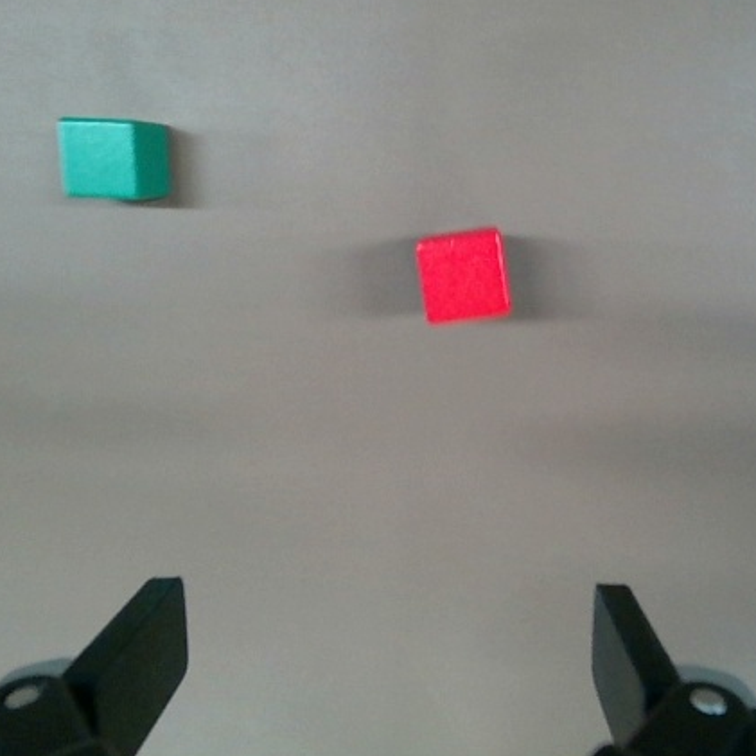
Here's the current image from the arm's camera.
Question: Could you tell me the width of the block at (112, 157)? Spell it out.
Answer: three inches

Question: i need the depth for the block at (112, 157)
Spell it out.
Answer: seventeen inches

